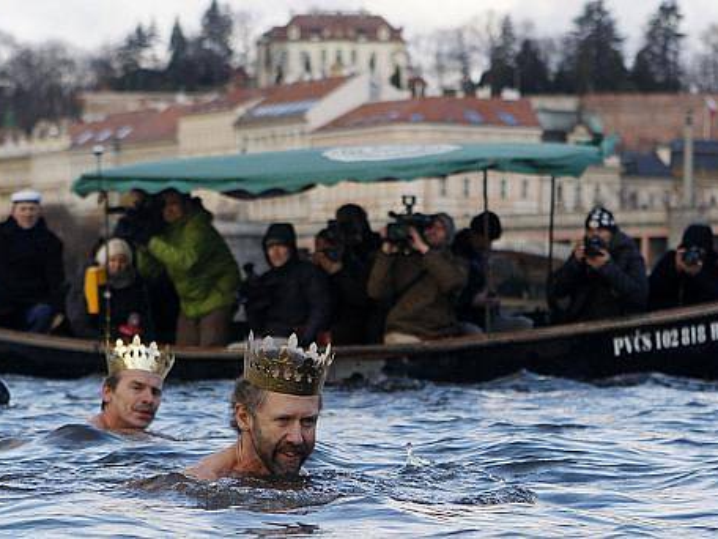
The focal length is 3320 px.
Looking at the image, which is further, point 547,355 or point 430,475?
point 547,355

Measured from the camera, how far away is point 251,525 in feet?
41.6

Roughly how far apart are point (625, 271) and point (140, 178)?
443 centimetres

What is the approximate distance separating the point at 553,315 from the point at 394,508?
12.6 meters

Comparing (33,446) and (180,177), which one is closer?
(33,446)

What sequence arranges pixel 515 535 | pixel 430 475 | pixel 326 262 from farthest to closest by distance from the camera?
pixel 326 262 → pixel 430 475 → pixel 515 535

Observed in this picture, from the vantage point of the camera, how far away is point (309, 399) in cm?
1244

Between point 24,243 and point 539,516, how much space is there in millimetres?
12811

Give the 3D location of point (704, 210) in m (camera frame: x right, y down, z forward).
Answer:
(7.75, -1.32, 74.49)

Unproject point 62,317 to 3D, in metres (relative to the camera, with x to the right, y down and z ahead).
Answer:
(-2.38, 0.38, 26.61)

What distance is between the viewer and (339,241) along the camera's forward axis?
79.2 feet

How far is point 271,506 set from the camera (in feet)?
42.8

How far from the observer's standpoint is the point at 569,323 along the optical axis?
81.5 ft

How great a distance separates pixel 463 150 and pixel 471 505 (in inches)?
507

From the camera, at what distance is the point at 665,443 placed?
1769 cm

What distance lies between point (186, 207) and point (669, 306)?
3872 mm

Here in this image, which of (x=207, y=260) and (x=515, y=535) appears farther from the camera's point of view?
(x=207, y=260)

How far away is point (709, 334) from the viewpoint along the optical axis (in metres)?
24.9

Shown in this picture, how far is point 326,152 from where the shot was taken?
2767 cm

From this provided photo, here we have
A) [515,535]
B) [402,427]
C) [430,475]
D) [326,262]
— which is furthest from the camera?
[326,262]

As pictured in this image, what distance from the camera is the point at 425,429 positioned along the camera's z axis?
61.5 feet

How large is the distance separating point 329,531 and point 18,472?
2640 millimetres

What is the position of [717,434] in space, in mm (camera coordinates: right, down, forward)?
(1997, 917, 18514)
